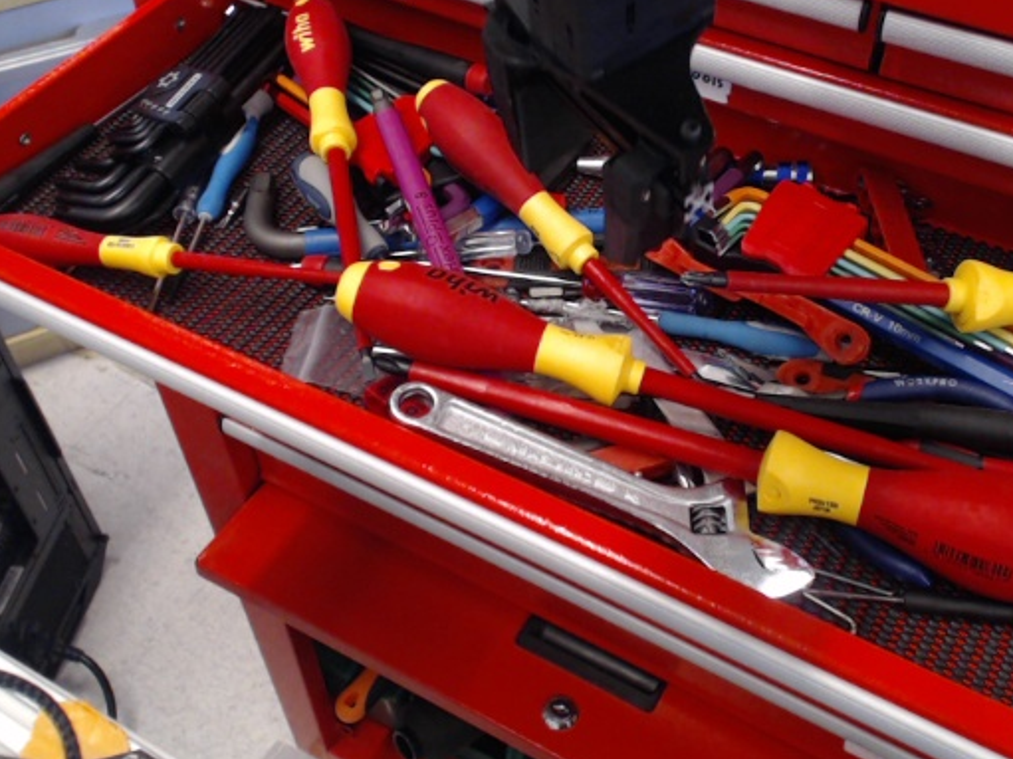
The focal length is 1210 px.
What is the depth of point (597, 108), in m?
0.340
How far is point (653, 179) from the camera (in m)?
0.323
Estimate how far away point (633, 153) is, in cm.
32.5
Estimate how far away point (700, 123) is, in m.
0.311
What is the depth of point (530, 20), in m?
0.330
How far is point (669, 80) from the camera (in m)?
0.321
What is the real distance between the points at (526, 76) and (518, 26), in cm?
1.7
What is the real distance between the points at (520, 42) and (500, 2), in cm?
1.3
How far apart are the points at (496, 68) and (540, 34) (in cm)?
3.6
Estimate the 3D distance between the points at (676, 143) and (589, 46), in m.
0.035
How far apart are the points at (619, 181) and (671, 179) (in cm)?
1.4
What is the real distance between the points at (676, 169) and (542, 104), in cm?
7.6
